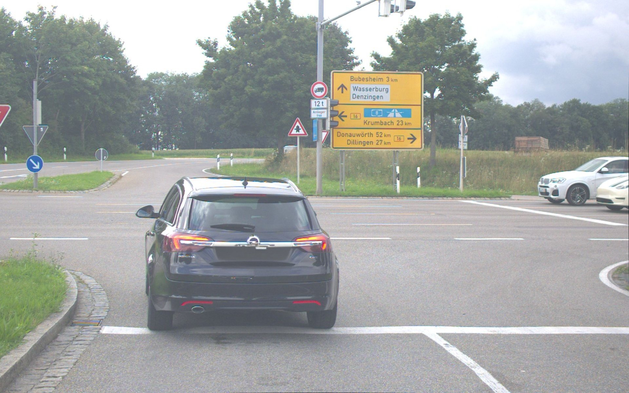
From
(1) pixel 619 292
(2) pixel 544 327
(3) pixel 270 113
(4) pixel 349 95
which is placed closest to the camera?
(2) pixel 544 327

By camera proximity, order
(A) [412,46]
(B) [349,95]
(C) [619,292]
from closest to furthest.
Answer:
(C) [619,292], (B) [349,95], (A) [412,46]

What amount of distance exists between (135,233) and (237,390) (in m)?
15.4

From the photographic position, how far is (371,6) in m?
34.5

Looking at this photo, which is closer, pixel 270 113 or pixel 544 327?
pixel 544 327

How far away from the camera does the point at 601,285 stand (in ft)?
52.7

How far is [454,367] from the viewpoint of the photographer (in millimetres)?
9001

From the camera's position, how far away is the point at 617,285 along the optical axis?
53.0 ft

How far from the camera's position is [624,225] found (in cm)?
2820

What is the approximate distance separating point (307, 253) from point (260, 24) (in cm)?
6264

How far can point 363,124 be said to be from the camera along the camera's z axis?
132ft

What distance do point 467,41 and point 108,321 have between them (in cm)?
4874

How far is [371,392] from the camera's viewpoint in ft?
26.3

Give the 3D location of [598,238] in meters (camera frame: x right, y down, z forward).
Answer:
(6.10, 0.98, 23.97)

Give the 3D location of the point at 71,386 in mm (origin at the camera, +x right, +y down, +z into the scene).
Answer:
(-1699, 1364, 7926)

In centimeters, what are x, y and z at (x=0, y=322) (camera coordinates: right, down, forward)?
(-261, 108, 938)

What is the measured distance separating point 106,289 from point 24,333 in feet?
16.5

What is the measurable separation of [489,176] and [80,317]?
45311mm

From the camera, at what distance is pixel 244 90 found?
68.5 m

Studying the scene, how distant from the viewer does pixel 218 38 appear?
234ft

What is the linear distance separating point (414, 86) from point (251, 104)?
29043 millimetres

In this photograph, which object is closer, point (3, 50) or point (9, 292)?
point (9, 292)

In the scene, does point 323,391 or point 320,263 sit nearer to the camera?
point 323,391
